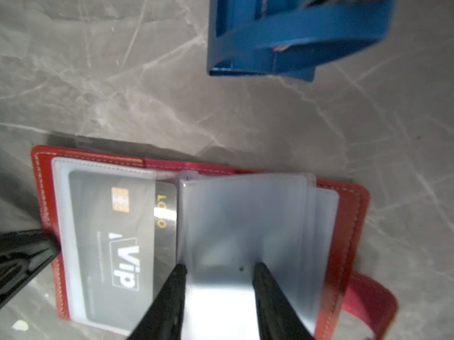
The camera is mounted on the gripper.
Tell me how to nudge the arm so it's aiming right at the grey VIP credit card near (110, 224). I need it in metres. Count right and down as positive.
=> -0.055, -0.017
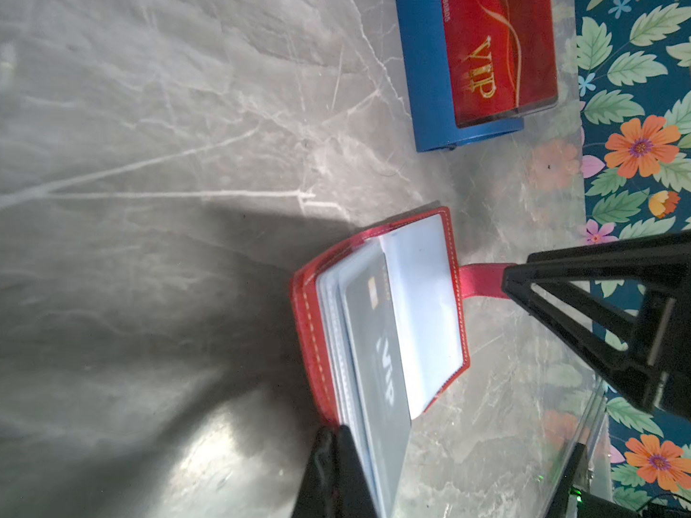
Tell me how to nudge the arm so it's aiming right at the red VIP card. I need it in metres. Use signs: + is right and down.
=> 0.086, -0.106
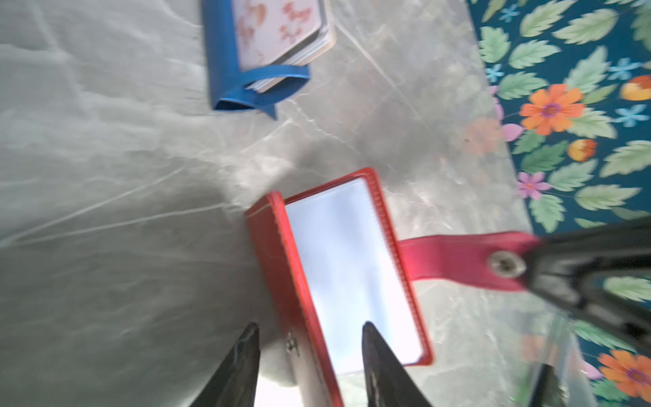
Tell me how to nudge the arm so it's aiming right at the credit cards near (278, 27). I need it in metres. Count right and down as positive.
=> -0.020, -0.111
